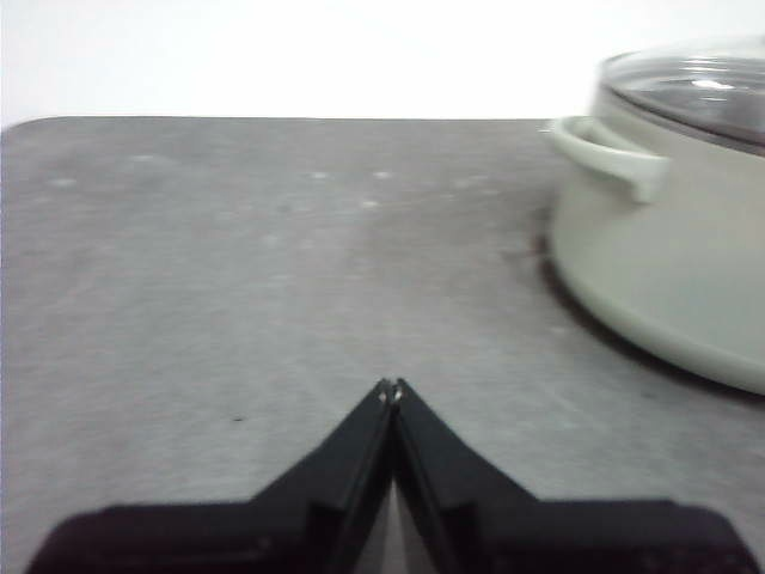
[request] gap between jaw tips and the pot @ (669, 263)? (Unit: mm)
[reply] ~212 mm
